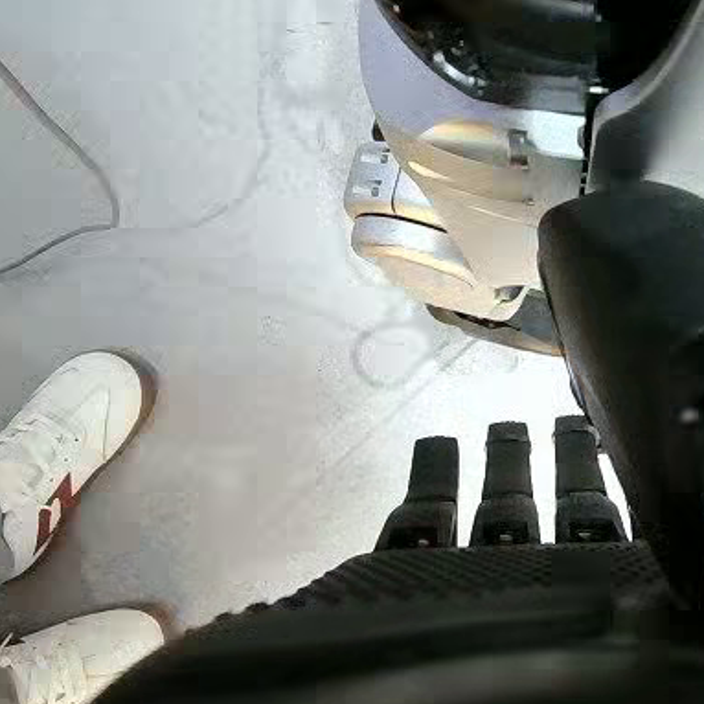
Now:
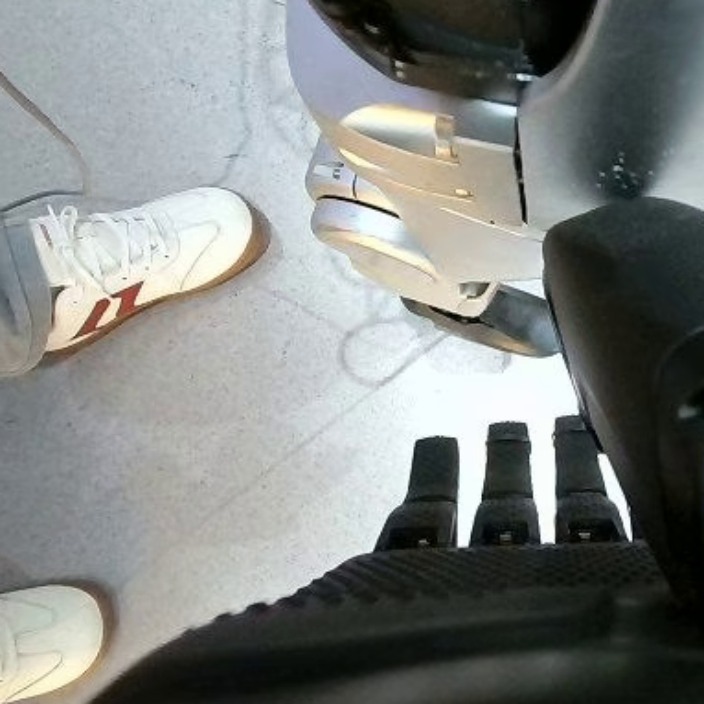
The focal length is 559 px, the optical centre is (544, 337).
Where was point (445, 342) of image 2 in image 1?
[473, 348]
